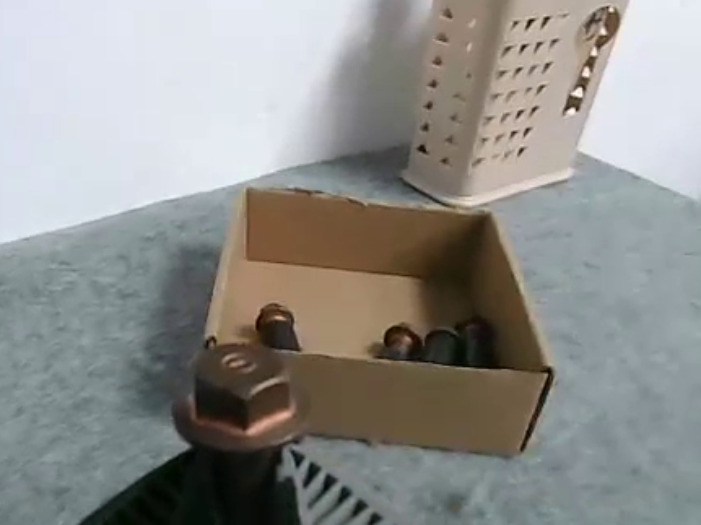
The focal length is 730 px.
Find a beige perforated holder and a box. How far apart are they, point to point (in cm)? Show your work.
Beige perforated holder: at (508, 72), depth ≈ 47.2 cm
Box: at (370, 402), depth ≈ 32.9 cm
Gap in the image plane ≈ 22.8 cm
Depth gap = 47.2 - 32.9 = 14.3 cm
Distance = √(gap in the image plane² + depth gap²) = √(22.8² + 14.3²) = 26.9 cm
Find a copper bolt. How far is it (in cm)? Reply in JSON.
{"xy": [239, 429], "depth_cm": 11.5}
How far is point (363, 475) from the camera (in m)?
0.329
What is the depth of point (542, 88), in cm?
49.8
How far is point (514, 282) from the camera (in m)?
0.375
